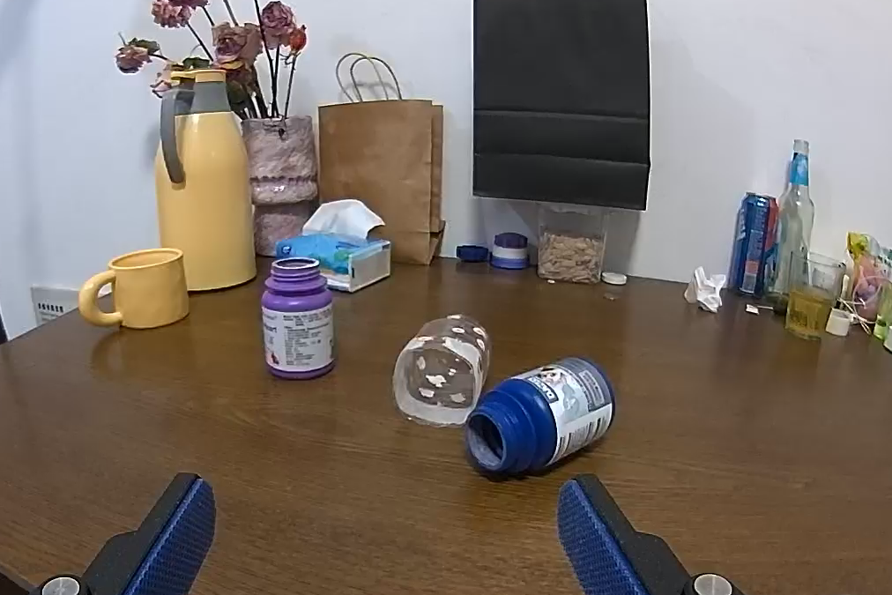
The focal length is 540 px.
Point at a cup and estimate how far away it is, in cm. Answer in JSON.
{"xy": [813, 288], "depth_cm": 56.1}
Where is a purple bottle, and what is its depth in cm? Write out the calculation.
Position in the image: (299, 336)
Edges: (263, 319), (332, 317)
Size in the image = √((332 − 263)² + (319 − 317)²) = 69 px
Actual size ≈ 6.0 cm
Distance from the camera = focal length × actual size / size in the image = 540 × 6.0 / 69 = 47.0 cm
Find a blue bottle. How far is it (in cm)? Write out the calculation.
Position in the image: (538, 416)
Edges: (518, 375), (560, 459)
Size in the image = √((560 − 518)² + (459 − 375)²) = 94 px
Actual size ≈ 6.0 cm
Distance from the camera = focal length × actual size / size in the image = 540 × 6.0 / 94 = 34.5 cm
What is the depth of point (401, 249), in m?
0.860
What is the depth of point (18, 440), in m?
0.362
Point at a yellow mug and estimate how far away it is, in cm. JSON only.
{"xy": [147, 288], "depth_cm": 57.6}
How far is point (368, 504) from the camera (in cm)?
32.0
